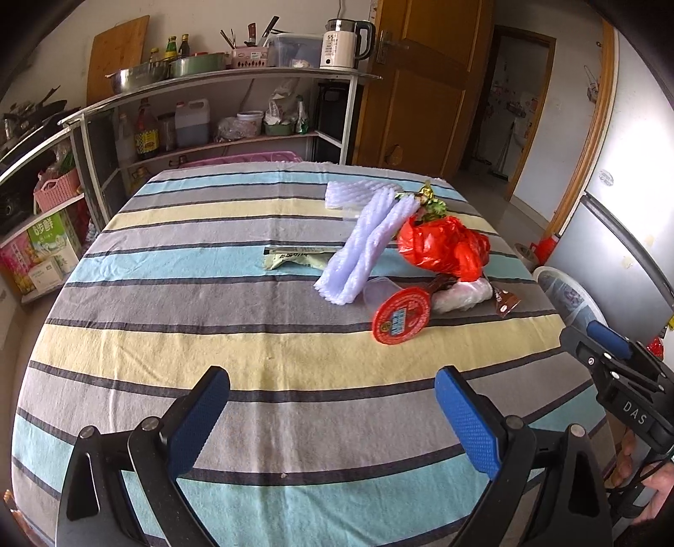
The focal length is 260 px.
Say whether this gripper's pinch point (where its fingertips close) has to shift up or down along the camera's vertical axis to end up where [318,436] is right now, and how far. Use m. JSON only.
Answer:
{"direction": "down", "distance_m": 0.046}

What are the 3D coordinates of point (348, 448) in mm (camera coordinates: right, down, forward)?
(8, 88, 129)

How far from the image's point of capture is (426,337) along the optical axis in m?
0.191

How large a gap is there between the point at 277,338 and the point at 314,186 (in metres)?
0.258

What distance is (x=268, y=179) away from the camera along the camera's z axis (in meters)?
0.359

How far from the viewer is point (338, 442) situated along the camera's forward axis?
131 millimetres

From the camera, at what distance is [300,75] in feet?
2.388

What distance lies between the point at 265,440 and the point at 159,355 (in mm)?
97

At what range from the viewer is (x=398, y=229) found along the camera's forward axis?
20.2 cm

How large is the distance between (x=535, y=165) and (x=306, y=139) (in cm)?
210.6

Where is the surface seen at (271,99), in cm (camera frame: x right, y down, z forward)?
(-26.1, -80.8, 82.8)

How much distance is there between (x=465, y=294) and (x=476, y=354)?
5.1 cm

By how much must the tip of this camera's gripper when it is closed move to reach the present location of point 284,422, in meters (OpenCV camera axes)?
(-0.029, 0.039, 0.005)

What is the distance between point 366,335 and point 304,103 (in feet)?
3.964

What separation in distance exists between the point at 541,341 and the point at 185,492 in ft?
1.037

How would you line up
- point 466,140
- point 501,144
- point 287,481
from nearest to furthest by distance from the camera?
point 287,481, point 466,140, point 501,144

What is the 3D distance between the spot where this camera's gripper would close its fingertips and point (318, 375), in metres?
0.035

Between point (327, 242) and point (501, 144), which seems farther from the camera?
point (501, 144)

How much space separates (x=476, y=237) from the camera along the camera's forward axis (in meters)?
0.210

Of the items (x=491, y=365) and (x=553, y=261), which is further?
(x=553, y=261)

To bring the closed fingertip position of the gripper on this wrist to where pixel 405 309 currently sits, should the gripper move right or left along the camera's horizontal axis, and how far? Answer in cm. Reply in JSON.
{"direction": "right", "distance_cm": 4.7}

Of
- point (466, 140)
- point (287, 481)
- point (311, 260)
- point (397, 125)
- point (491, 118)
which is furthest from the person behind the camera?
point (491, 118)

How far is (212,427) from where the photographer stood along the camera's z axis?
3.28 inches

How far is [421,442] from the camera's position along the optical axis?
13.4cm

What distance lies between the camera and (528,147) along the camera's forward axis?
1617 millimetres

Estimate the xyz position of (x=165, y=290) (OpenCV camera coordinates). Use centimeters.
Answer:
(-14.6, -0.3, 19.1)

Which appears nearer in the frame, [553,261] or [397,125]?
[553,261]
